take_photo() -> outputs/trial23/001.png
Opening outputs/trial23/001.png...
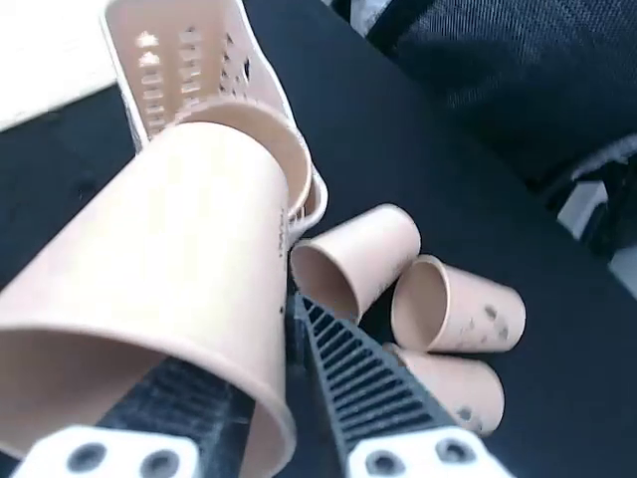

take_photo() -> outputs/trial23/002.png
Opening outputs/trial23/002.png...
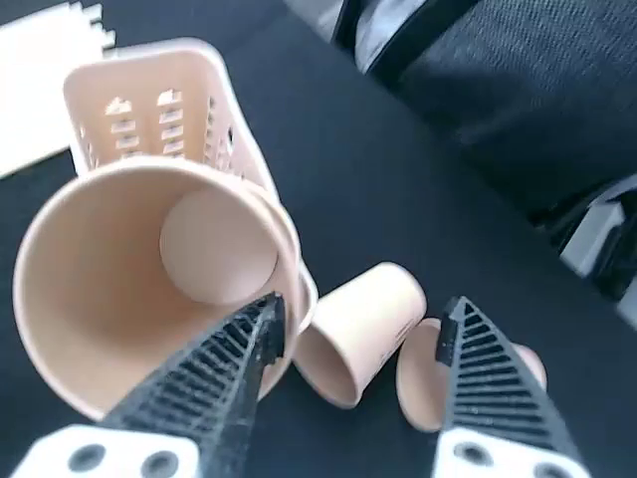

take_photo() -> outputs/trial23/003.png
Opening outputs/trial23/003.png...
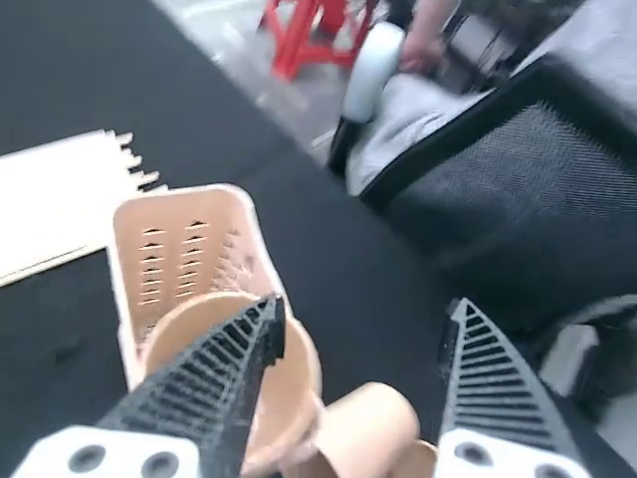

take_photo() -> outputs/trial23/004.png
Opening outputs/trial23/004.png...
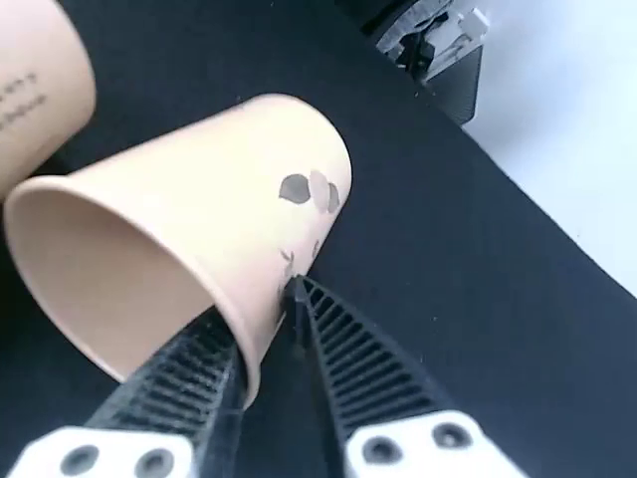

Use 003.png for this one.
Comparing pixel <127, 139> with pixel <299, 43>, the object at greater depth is pixel <299, 43>.
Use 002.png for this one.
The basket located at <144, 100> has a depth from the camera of 0.234 m.
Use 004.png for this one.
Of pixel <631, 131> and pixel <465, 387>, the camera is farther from pixel <631, 131>.
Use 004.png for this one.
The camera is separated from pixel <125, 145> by 0.164 m.
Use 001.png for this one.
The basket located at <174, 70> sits 0.290 m from the camera.
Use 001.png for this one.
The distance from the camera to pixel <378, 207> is 0.410 m.
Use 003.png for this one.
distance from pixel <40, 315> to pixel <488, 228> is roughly 0.485 m
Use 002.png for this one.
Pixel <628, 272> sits 1.041 m from the camera.
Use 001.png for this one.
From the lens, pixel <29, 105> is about 0.363 m away.
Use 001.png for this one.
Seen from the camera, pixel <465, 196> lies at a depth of 0.436 m.
